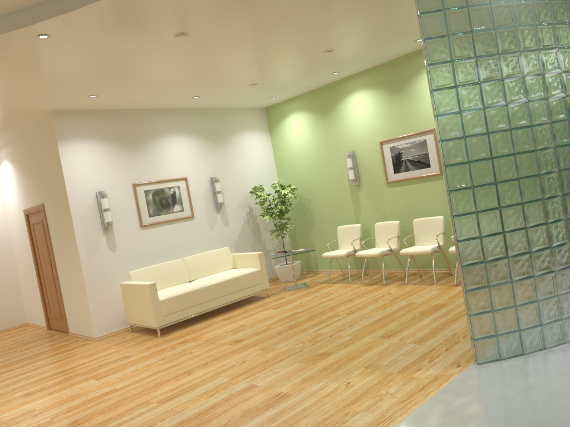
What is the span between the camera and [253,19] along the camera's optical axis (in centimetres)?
484

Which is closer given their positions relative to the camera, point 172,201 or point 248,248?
point 172,201

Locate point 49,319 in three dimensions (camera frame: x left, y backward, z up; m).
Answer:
(4.06, -8.49, -1.82)

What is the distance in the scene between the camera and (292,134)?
936 cm

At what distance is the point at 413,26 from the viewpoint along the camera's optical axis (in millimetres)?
6042

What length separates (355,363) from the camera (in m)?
4.42

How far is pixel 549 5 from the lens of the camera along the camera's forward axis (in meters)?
4.04

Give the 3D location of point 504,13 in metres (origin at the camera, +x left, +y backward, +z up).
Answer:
(-1.73, -3.91, 1.59)

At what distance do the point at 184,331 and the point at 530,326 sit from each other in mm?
4384

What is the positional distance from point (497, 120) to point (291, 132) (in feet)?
18.9

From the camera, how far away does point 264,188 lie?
376 inches

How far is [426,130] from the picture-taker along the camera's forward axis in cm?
736

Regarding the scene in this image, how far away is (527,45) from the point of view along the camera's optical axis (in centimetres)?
397

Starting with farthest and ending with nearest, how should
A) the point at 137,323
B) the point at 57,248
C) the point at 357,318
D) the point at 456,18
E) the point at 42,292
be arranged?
the point at 42,292
the point at 57,248
the point at 137,323
the point at 357,318
the point at 456,18

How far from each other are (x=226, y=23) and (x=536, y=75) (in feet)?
9.31

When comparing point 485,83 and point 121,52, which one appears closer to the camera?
point 485,83

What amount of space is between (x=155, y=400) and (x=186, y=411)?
52cm

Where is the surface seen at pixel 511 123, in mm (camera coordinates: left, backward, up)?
(-1795, -3917, 713)

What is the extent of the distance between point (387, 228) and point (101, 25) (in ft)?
16.9

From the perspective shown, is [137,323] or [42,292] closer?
[137,323]

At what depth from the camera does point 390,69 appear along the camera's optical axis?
765 cm

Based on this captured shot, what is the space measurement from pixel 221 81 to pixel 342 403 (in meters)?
4.92

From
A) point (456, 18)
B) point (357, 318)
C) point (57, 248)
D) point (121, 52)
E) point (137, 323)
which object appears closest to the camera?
point (456, 18)
